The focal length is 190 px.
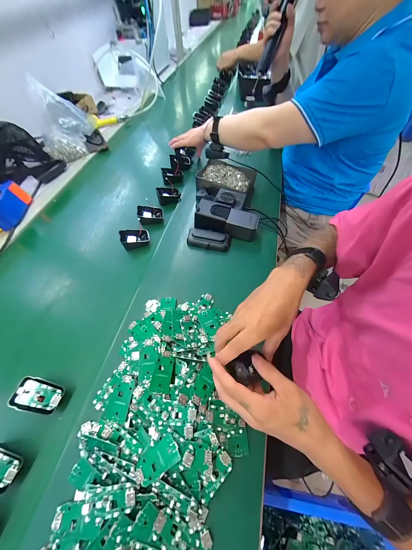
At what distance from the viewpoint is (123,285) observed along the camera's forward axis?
0.75 meters

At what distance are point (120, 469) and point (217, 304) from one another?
0.36 meters

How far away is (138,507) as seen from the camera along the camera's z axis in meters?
0.25

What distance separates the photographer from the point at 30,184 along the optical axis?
2.147 ft

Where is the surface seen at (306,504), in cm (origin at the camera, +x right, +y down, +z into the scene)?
(22.3, 51.1, 43.2)

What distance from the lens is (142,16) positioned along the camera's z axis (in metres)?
1.04

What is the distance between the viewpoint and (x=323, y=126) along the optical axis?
48.4cm

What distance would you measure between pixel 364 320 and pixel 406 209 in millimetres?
165

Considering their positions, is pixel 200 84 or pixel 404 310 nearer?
pixel 404 310

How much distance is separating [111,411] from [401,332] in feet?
1.35

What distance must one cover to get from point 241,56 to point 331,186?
40.65 inches

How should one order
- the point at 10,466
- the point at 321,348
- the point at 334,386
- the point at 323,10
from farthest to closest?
1. the point at 323,10
2. the point at 321,348
3. the point at 334,386
4. the point at 10,466

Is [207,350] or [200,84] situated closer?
[207,350]

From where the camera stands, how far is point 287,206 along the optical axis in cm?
69.2

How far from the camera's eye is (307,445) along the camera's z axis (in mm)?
215

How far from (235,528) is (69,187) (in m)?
0.92

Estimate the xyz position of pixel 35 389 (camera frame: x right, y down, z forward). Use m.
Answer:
(-0.281, 0.189, 0.319)

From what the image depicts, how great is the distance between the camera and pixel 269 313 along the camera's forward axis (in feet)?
0.82

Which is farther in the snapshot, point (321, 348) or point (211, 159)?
point (211, 159)

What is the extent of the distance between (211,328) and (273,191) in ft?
1.59

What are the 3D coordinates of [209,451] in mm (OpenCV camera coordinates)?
(5, 247, 271)

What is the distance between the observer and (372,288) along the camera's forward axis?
0.969 feet

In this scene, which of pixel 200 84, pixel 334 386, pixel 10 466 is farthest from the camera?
pixel 200 84
